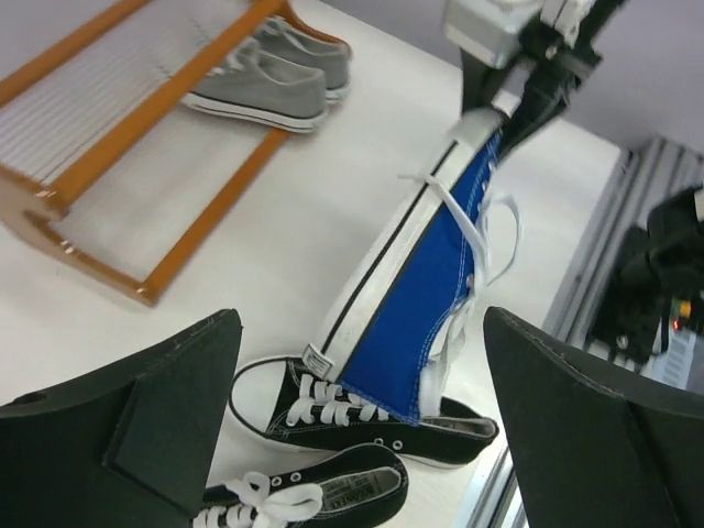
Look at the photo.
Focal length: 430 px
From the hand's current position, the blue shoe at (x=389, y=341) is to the right.
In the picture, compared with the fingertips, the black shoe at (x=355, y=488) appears lower.
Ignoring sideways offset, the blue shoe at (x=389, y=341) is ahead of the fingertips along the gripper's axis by 45 mm.
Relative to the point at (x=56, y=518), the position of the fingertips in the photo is higher.
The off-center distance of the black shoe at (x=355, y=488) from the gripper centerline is 2 mm to the left.
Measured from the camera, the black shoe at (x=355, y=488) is 325 mm away.
